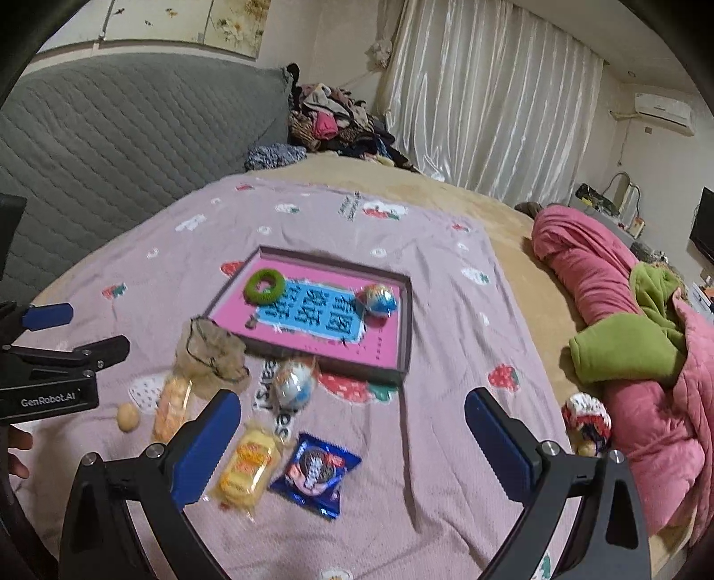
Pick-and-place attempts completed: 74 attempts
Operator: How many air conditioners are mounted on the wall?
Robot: Just one.
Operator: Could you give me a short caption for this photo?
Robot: Robot grippers reach over a bed where packaged snacks lie around a shallow pink tray.
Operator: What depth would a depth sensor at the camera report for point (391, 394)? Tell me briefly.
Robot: It's 35.2cm away.
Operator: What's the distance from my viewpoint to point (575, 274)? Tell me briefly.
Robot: I'd say 62.0cm.
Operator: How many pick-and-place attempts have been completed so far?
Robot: 74 attempts.
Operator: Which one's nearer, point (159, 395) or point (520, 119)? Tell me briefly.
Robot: Point (159, 395) is the nearer one.
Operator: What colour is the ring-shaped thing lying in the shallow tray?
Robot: The ring-shaped thing is green.
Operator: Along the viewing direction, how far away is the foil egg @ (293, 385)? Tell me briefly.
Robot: Roughly 28.2cm from the viewpoint.
